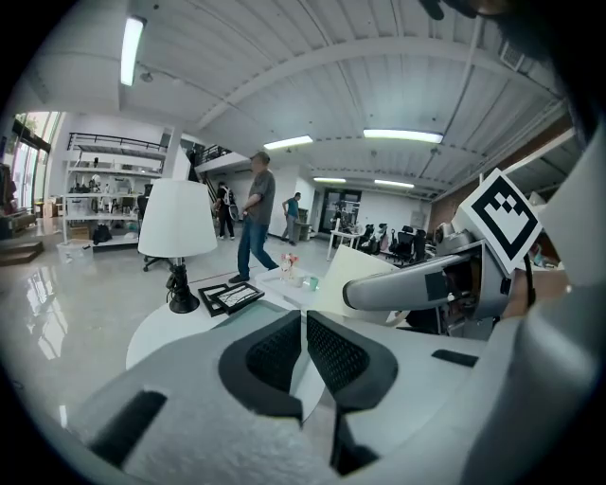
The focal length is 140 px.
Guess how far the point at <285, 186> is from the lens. about 484.6 centimetres
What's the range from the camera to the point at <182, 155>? about 341.4 centimetres
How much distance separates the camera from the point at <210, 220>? about 33.5 centimetres
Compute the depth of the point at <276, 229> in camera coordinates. about 506.3 centimetres
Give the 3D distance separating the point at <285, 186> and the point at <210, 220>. about 491.1 centimetres
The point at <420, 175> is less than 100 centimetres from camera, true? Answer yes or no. no
